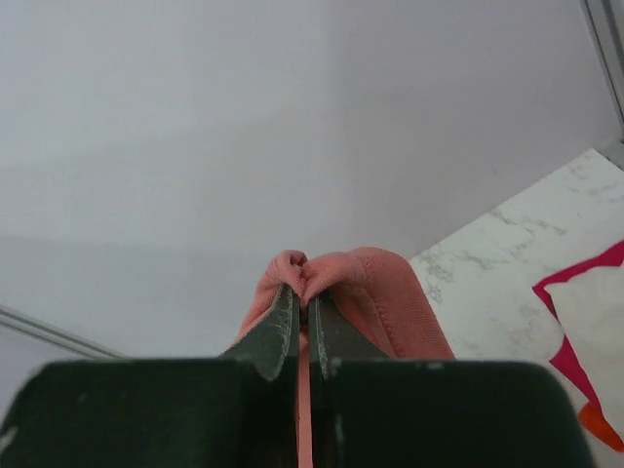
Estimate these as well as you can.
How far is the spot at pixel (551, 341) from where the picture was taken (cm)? about 55.5 cm
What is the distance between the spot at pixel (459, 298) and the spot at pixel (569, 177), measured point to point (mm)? about 293 mm
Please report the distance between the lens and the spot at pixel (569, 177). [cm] about 67.8 cm
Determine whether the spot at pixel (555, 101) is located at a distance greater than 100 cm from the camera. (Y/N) N
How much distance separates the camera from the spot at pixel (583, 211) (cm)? about 62.8 cm
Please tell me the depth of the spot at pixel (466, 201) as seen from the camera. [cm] about 74.1 cm
